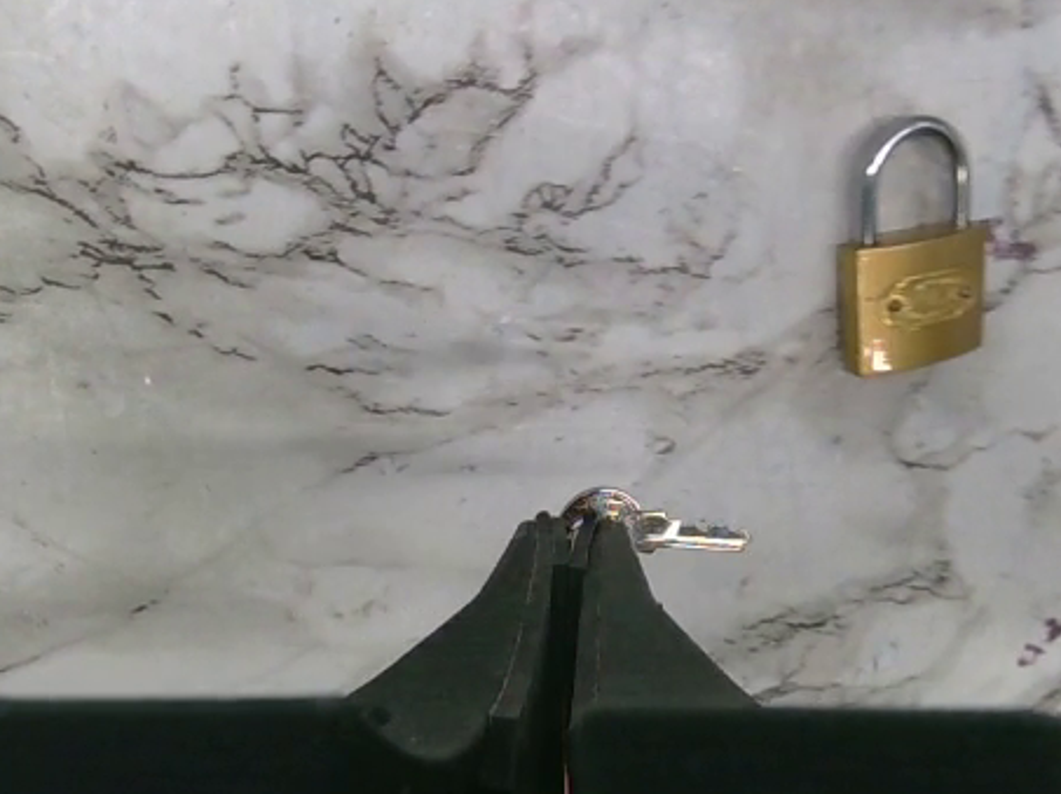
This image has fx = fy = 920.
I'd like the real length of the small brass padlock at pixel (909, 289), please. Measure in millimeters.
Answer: around 58 mm
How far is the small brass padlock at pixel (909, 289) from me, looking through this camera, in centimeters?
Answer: around 21.3 cm
